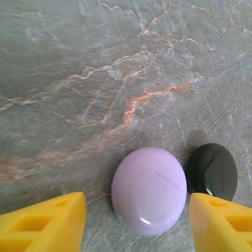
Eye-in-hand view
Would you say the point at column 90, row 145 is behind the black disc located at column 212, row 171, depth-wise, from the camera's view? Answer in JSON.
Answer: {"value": false}
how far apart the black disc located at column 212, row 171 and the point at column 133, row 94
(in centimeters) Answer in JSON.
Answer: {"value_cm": 7.8}
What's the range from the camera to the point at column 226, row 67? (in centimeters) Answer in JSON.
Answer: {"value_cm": 21.3}
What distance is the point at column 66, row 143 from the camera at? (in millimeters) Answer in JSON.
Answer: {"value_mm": 108}
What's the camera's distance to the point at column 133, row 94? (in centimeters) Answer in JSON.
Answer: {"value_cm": 13.8}
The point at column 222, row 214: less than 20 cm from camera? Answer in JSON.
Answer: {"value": true}
